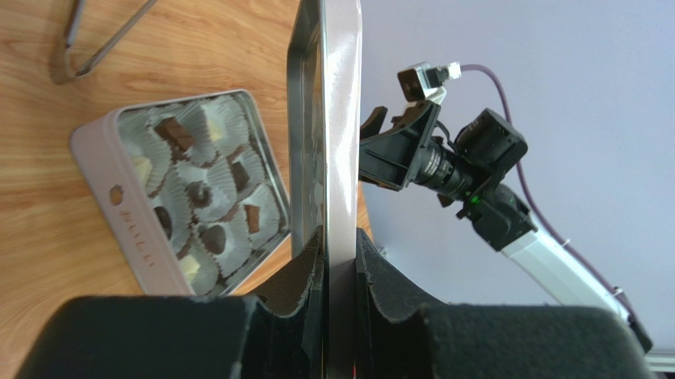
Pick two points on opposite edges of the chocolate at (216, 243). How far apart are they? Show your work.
Real size ≈ 2.9 cm
Endpoints: (209, 228), (221, 252)
Apparent size = √((221 − 209)² + (252 − 228)²) = 27 px
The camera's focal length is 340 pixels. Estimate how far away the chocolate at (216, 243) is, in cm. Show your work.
Distance from the camera = focal length × real size ÷ apparent size = 340 × 2.9 ÷ 27 = 36.5 cm
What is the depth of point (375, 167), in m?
0.356
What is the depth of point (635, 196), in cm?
68.8
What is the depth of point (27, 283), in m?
0.232
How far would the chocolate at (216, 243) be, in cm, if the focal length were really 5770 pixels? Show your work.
Distance from the camera = focal length × real size ÷ apparent size = 5770 × 2.9 ÷ 27 = 619.7 cm
